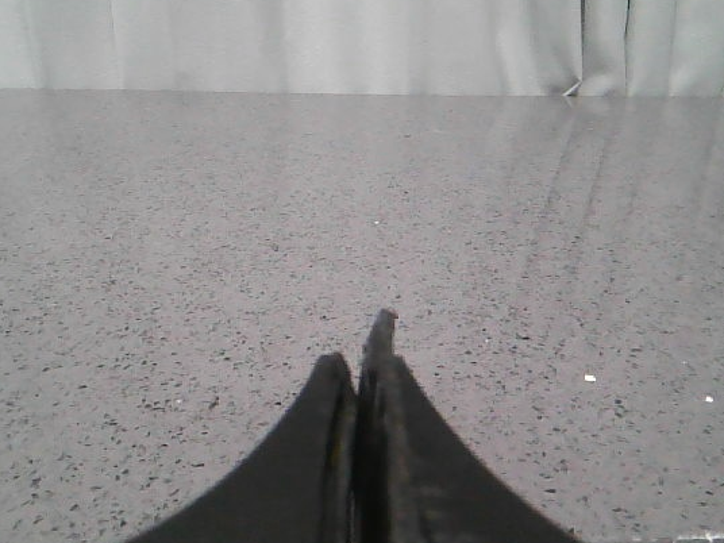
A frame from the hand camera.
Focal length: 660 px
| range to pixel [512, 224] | 41.3 centimeters |
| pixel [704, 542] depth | 19.7 centimeters |
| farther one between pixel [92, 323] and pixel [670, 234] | Pixel [670, 234] |
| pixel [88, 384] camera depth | 25.9 centimeters |
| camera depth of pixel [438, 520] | 6.9 centimeters |
